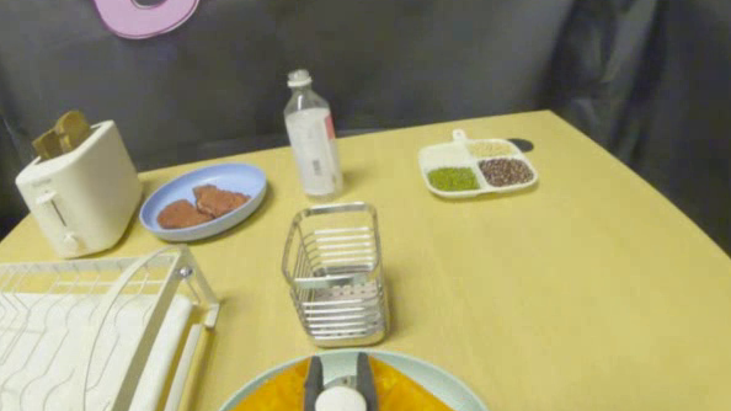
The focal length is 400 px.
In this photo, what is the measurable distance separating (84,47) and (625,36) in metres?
1.221

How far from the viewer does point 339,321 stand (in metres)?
0.333

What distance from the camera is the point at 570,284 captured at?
37.0 cm

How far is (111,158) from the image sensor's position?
569 millimetres

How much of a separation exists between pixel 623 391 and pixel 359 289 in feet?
0.839

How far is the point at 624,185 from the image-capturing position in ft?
1.633

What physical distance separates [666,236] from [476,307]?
0.267 meters

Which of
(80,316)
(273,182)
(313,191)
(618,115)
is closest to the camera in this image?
(80,316)

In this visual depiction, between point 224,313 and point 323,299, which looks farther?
point 224,313

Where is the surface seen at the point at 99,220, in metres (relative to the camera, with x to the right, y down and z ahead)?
(-0.398, 0.027, 0.510)

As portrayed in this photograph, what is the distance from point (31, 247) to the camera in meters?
0.581

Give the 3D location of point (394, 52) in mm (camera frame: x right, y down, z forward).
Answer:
(61, -353, 757)

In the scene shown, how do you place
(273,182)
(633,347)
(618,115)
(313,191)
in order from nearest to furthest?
1. (633,347)
2. (313,191)
3. (273,182)
4. (618,115)

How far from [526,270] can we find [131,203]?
0.618 meters

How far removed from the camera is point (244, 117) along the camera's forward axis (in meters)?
0.833

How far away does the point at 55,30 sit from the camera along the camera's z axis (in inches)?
25.66

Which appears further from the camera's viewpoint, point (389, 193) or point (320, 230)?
point (389, 193)

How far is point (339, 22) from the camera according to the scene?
28.54 inches

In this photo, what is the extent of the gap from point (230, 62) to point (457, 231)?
615mm

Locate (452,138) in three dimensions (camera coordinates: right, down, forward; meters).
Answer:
(0.151, -0.133, 0.681)

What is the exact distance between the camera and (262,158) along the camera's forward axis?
729 mm

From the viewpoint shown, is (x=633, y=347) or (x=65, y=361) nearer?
(x=633, y=347)

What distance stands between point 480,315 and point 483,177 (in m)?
0.245
